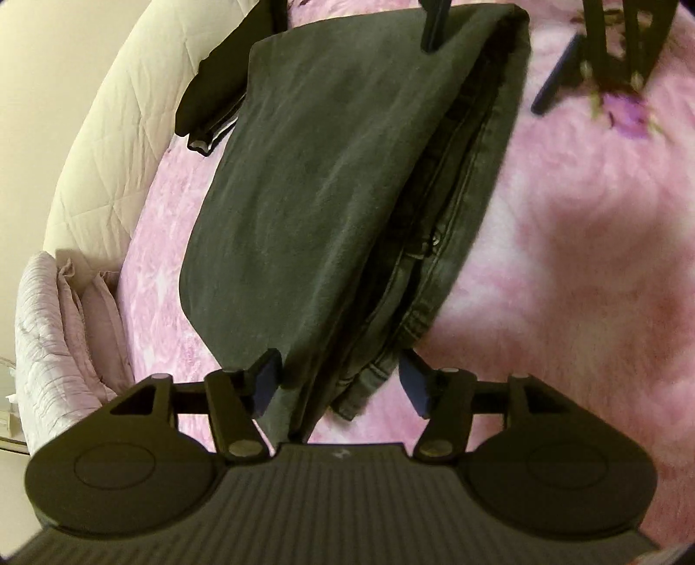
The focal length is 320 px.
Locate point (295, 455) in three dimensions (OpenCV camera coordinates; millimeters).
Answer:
(-12, 35, 63)

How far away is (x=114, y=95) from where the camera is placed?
0.493m

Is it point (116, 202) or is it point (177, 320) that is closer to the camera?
point (177, 320)

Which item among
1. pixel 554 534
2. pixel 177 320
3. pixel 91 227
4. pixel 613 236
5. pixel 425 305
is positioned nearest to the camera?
pixel 554 534

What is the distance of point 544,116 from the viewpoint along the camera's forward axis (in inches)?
4.63

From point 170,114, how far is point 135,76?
14.3cm

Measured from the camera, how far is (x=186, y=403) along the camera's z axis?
0.089 m

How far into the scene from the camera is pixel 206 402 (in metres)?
0.091

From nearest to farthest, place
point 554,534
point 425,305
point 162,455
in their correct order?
point 554,534 < point 162,455 < point 425,305

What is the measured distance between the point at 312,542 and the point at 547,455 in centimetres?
5.2

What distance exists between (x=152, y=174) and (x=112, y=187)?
112mm

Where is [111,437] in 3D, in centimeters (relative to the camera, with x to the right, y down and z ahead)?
(-5.8, 3.5, 5.7)

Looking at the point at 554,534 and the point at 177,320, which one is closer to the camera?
the point at 554,534

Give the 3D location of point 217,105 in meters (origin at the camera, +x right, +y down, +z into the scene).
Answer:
(-0.195, -0.275, 0.393)

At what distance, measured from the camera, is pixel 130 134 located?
57.0cm

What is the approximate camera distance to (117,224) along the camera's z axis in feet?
2.198

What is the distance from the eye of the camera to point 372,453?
0.210 ft

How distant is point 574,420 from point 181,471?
0.304 ft

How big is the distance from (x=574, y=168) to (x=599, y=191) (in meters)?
0.015

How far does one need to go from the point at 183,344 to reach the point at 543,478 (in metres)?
0.400

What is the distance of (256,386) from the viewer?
105 mm

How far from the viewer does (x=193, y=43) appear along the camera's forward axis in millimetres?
518

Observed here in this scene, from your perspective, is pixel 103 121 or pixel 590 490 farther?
pixel 103 121
